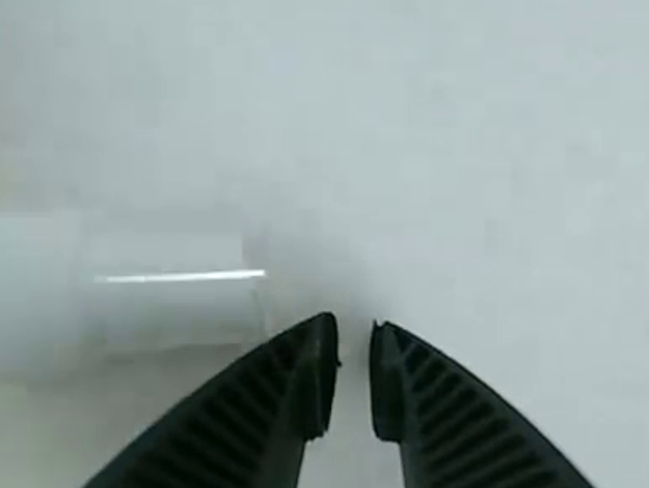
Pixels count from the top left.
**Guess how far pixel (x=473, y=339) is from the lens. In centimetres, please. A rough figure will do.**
About 16 centimetres from the camera.

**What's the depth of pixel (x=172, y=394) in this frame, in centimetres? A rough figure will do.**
Close to 15 centimetres.

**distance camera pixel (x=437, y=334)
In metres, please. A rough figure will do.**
Pixel (x=437, y=334) sits about 0.15 metres away.

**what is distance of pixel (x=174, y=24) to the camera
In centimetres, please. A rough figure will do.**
It's roughly 14 centimetres from the lens.

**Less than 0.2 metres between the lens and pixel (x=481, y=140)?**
yes

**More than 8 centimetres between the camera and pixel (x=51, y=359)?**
yes

